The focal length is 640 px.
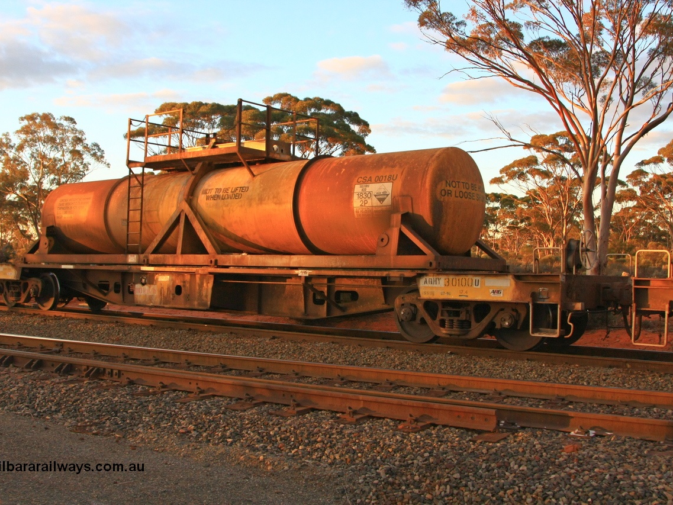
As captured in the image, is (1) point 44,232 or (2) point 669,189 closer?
(1) point 44,232

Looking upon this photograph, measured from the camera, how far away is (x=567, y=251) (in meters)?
9.21

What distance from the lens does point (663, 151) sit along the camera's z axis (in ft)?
157

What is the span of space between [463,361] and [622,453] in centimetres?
415

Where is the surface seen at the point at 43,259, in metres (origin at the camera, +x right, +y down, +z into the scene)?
(-7.00, 0.16, 15.12)

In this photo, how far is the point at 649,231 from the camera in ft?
199

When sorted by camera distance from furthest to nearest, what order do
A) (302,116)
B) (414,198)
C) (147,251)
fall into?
1. (302,116)
2. (147,251)
3. (414,198)

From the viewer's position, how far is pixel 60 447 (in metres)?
5.22

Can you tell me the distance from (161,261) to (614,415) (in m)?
9.12

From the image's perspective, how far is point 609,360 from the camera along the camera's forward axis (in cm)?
878

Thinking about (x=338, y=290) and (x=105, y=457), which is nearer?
(x=105, y=457)

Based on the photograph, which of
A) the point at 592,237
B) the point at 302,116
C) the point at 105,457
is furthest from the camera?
the point at 302,116

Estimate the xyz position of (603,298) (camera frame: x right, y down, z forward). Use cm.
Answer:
(378, 65, 915)

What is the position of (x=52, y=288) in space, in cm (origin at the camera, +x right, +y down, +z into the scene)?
(-690, 88, 1538)

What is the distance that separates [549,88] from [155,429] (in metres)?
19.2

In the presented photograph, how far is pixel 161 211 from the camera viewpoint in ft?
42.9

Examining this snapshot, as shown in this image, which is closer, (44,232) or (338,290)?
(338,290)

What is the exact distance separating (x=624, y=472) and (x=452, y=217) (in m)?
5.66

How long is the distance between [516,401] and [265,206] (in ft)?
19.2

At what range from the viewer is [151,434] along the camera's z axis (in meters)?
5.59

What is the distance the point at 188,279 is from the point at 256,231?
1932mm

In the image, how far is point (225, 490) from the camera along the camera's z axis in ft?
14.2

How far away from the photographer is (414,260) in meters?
9.33
